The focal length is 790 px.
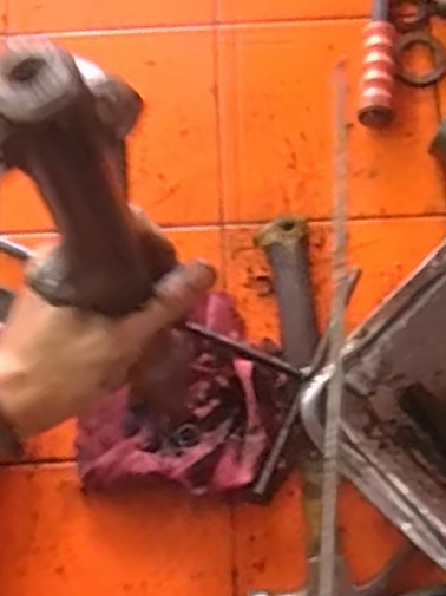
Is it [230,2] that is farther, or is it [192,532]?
[230,2]

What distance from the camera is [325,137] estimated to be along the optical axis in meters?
0.727

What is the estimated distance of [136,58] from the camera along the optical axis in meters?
0.757

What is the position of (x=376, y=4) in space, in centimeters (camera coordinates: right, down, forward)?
(15.0, -28.5, 76.9)

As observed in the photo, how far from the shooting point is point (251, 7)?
764mm

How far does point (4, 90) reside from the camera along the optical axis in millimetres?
271

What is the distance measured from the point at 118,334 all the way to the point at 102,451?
0.897ft

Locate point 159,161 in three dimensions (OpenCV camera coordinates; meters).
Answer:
(-0.057, -0.124, 0.727)

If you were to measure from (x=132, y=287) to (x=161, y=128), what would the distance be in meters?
0.373

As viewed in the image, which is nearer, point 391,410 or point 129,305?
point 129,305

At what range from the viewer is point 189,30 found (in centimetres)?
76.4

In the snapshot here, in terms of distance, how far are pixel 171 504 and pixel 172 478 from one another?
0.082 ft

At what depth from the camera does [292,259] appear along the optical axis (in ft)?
2.200

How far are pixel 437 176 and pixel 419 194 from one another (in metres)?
0.024

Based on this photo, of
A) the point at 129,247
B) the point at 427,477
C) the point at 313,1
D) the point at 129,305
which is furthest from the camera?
the point at 313,1

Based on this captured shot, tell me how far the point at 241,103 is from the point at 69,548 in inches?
16.47

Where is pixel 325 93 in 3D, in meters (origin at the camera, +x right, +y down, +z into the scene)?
(0.094, -0.187, 0.728)

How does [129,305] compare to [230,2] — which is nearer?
[129,305]

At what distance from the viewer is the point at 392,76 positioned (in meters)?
0.709

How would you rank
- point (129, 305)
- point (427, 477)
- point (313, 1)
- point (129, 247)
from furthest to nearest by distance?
1. point (313, 1)
2. point (427, 477)
3. point (129, 305)
4. point (129, 247)

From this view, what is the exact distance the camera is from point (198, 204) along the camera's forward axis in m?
0.715

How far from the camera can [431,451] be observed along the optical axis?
63.0cm

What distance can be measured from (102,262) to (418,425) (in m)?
0.360
